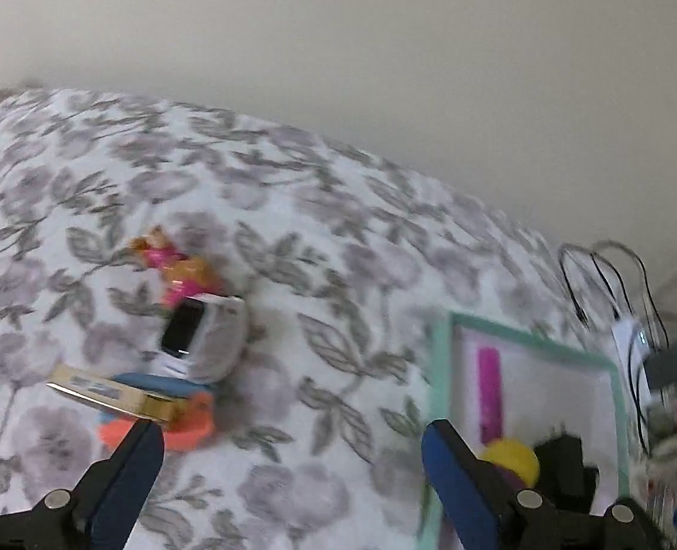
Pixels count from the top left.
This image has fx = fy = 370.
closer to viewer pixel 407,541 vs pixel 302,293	pixel 407,541
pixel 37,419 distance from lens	16 centimetres
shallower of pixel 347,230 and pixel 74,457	pixel 74,457
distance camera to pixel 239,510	18 centimetres
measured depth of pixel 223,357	21 centimetres
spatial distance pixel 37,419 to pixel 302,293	21 centimetres
